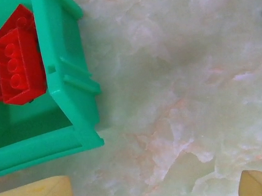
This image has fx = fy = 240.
In the left-right direction, the green bin near <69, 85> is displaced from the claw by 6.2 cm left.
Looking down the gripper's axis, the fingertips are behind the green bin near <69, 85> by 9.3 cm.
